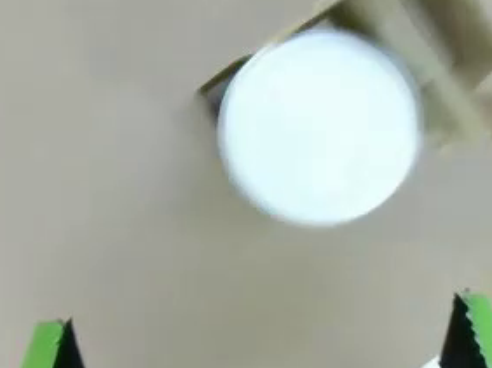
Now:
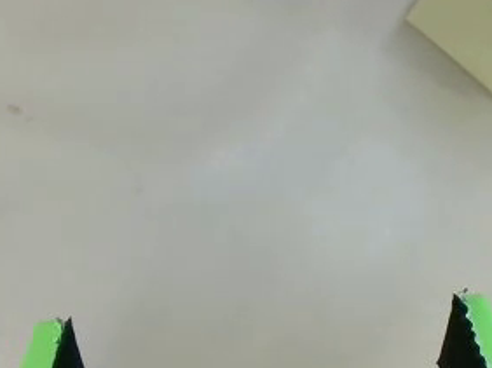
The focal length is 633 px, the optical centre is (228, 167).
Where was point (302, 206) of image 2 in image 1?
[78, 225]
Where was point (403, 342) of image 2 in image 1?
[132, 347]
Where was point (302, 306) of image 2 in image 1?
[62, 298]
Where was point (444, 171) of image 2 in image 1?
[198, 230]
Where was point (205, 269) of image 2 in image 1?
out of view
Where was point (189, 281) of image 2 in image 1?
out of view
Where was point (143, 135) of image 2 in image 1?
out of view
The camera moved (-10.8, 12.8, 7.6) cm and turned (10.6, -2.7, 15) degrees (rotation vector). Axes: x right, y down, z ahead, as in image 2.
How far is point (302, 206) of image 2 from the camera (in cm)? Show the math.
In image 1: (78, 225)
Lens distortion: small
With the camera's turn undone = (78, 225) rotated by (-10.6, 2.7, -15) degrees = (140, 379)
Disparity in y = 379 - 206 = 173 px
Pixels from centre = 379 - 167 = 212 px
Depth = (focal length · move down - pixels from centre · move ahead) / disparity = (633 · 12.8 - 212 · 7.6) / 173 = (8102.4 - 1611.2) / 173 = 6491.2 / 173 = 37.5 cm
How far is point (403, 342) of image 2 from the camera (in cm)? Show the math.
In image 1: (132, 347)
Lens distortion: too large to triangulate
Depth by eye ≈ 35.8 cm
